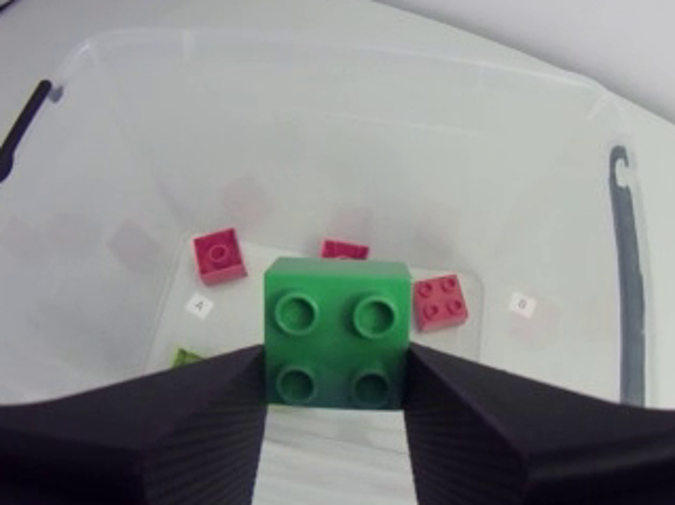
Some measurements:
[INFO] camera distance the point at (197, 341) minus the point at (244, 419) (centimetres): 25
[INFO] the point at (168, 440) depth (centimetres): 5
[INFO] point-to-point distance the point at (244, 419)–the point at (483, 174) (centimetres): 21
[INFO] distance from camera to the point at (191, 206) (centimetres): 33
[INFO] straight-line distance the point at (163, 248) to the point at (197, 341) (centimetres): 7
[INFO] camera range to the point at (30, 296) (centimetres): 21
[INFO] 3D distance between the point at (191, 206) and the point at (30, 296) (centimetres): 14
